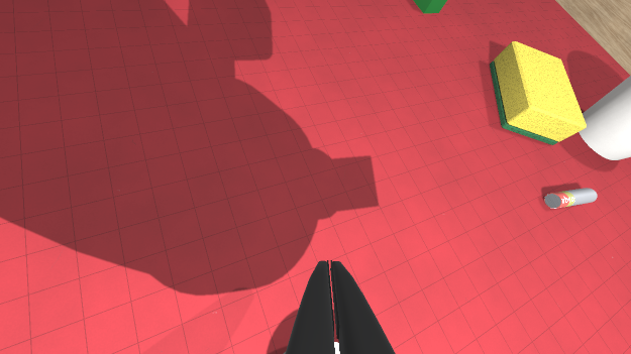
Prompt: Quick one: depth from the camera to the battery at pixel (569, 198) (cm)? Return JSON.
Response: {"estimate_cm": 24.6}

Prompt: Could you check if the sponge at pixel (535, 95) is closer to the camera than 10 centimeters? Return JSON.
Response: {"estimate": false}

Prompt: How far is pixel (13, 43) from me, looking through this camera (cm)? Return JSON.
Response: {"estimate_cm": 19.0}

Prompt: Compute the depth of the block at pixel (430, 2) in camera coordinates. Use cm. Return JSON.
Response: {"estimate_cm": 33.4}

